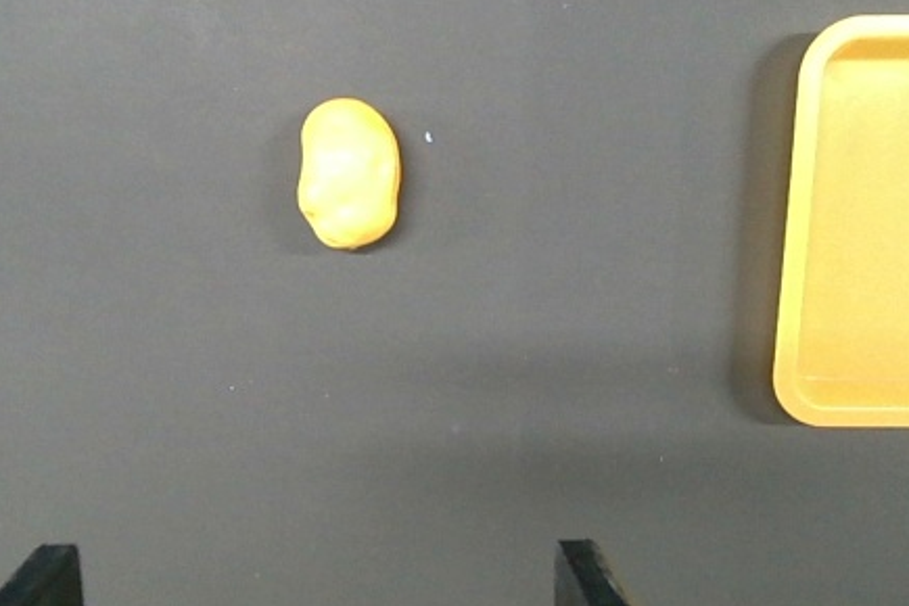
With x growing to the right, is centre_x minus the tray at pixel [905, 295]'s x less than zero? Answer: yes
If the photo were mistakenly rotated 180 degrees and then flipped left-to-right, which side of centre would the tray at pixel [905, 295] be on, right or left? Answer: right
